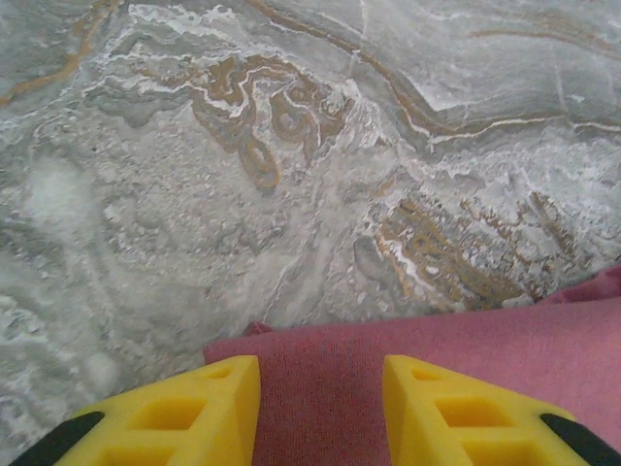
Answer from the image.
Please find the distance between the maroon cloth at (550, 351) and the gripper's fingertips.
8.4 centimeters

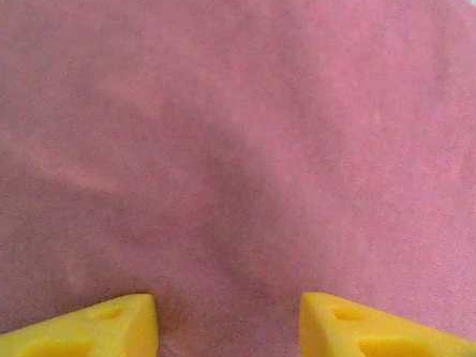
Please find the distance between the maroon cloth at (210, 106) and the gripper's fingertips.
4.8 centimeters

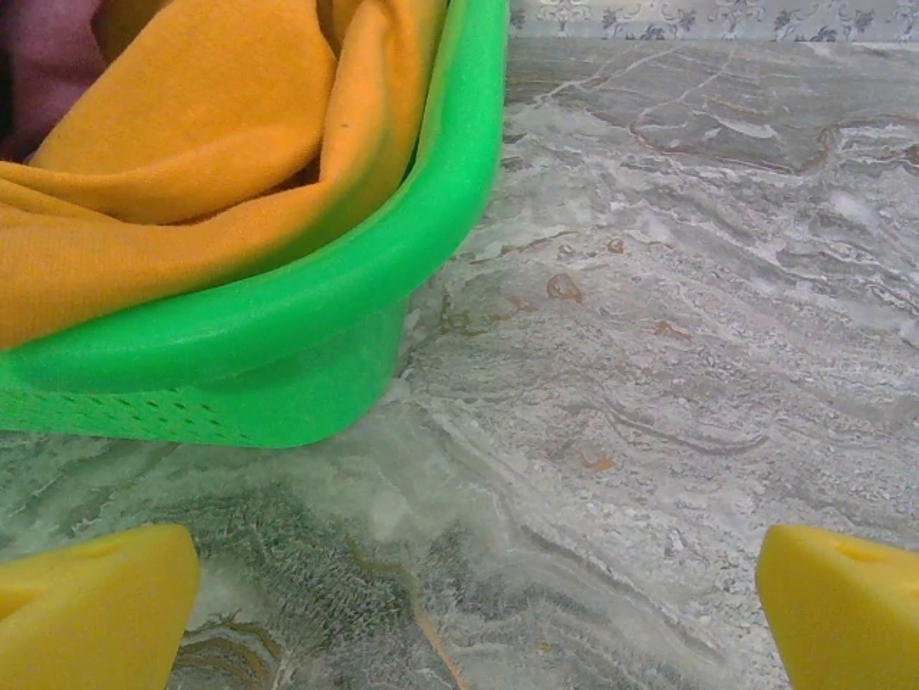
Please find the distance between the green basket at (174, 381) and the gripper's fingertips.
5.7 centimeters

